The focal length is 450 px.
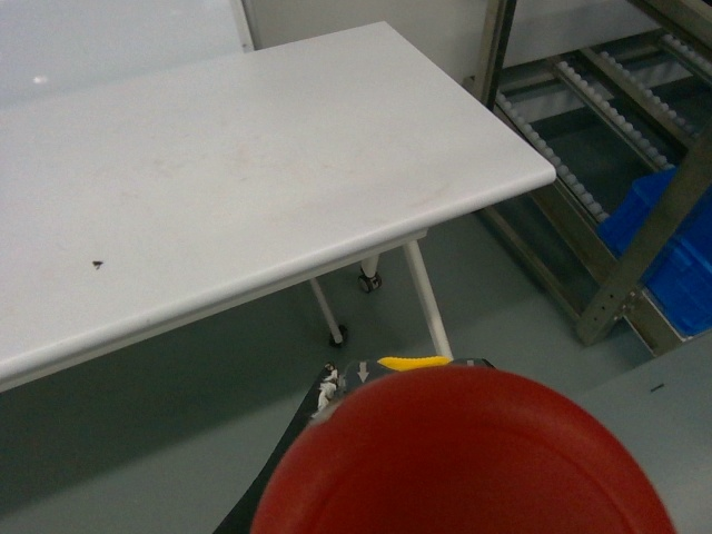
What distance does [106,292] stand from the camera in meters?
0.45

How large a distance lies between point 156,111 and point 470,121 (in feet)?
1.50

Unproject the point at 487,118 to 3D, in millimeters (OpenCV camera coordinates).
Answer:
(170, -224, 626)

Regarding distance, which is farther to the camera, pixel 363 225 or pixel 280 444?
pixel 363 225

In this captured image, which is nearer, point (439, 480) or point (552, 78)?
point (439, 480)

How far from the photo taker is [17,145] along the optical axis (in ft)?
2.03

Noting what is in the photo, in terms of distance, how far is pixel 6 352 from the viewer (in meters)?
0.41

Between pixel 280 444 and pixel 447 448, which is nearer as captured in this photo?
pixel 447 448

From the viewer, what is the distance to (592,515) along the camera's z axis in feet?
0.21

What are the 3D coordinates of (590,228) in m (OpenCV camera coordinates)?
(0.557, -0.123, 1.112)

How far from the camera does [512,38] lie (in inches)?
53.77

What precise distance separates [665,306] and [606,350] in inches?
10.44

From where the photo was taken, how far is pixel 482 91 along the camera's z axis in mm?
1246

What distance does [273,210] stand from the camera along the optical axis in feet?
1.71

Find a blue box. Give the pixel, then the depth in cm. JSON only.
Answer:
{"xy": [668, 251], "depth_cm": 91.1}

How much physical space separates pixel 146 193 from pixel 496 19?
0.96m

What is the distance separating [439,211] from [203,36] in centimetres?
53.8

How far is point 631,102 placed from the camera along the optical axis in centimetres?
138.8
